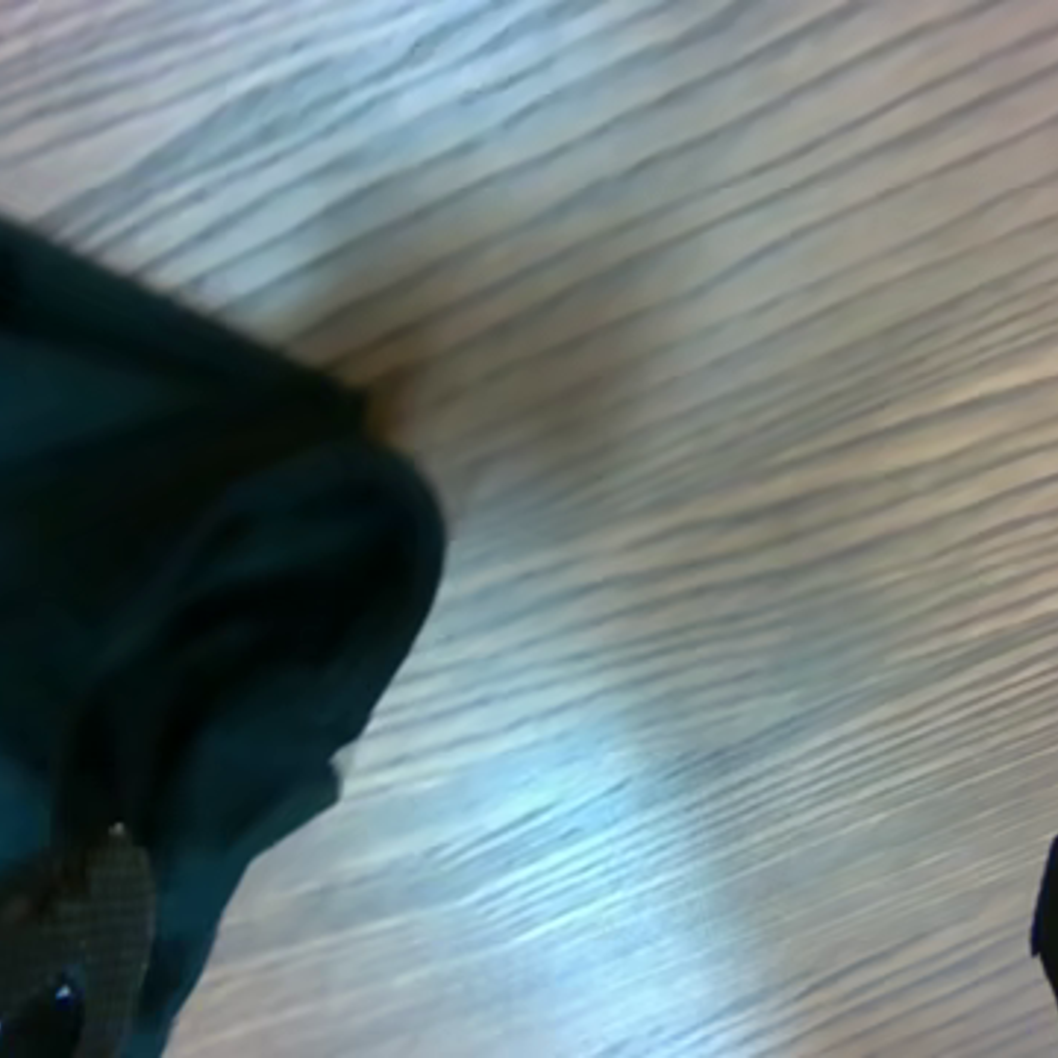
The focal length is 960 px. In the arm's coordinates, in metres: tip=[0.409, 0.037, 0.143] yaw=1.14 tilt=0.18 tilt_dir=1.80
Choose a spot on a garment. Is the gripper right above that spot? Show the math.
Garment: at (51, 533)
Where the gripper would land: (511, 477)
Error right in the picture: about -0.110 m
Error up in the picture: about -0.011 m
Picture right, in the arm's axes = (cos(yaw), sin(yaw)) = (cos(1.14), sin(1.14)) = (0.418, 0.909)
Picture up, in the arm's axes = (-sin(yaw), cos(yaw)) = (-0.909, 0.418)
Move = error right * picture right + error up * picture up = -0.110 * (0.418, 0.909) + (-0.011) * (-0.909, 0.418) = (-0.036, -0.105) m
New position = tip + move = (0.409, 0.037) + (-0.036, -0.105) = (0.373, -0.068) m
Distance to move = sqrt((-0.036)^2 + (-0.105)^2) = 0.111 m
Lined up (within 0.02 m)? 0.111 >= 0.02, so no
